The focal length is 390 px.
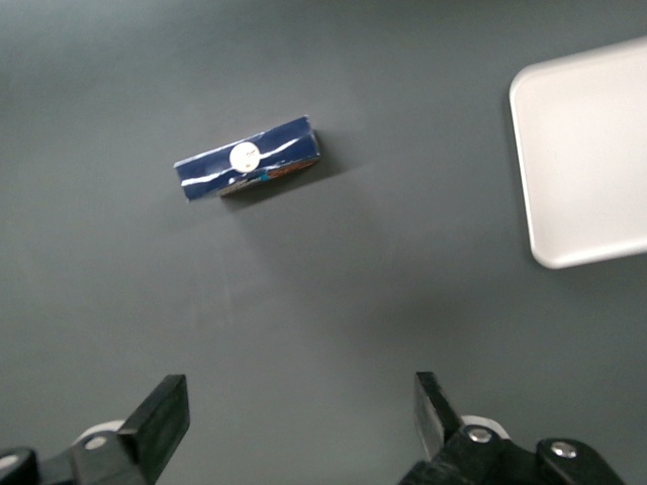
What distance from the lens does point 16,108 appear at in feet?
1.75

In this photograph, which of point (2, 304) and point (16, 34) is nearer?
point (16, 34)

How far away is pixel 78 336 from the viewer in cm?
58.2

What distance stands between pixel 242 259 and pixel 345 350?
20.0 centimetres

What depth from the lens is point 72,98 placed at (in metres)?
0.53

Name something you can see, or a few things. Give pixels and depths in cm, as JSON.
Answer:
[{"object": "cookie box", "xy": [248, 160], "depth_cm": 41.1}]

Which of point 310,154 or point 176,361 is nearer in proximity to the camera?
point 310,154

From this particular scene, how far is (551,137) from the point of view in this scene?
1.704 ft

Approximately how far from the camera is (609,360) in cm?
56.5

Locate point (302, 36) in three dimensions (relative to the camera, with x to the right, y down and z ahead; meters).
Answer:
(-0.031, -0.276, 0.510)

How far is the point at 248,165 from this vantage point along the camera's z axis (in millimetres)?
413

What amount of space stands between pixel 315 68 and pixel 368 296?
0.32 meters

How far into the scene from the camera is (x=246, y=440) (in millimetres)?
601

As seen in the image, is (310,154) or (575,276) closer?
(310,154)

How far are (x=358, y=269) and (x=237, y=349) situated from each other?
0.21 meters

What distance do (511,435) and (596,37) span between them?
1.850ft

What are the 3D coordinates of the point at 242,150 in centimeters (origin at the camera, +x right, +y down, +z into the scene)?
(-8.8, -10.3, 41.0)

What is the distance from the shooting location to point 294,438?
0.60m
